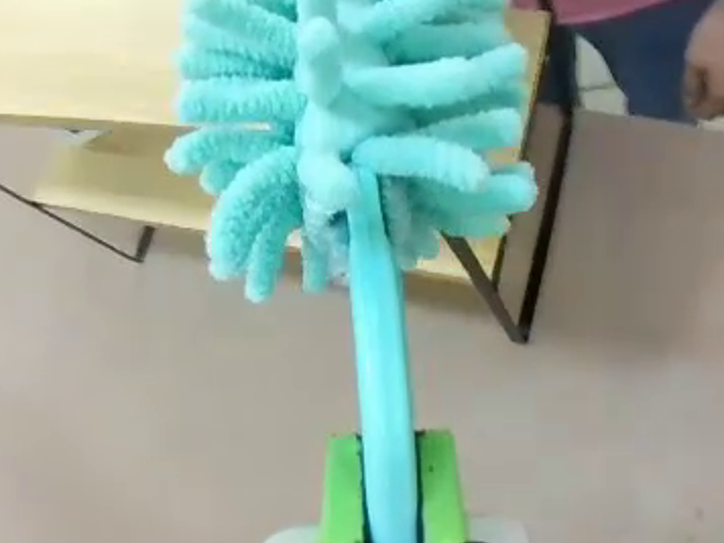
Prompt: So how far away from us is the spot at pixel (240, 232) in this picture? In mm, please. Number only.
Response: 140

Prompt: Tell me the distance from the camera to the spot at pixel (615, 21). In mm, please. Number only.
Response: 686

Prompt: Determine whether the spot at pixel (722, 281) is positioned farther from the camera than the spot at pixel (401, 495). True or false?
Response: true

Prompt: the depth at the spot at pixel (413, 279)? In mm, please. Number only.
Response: 611

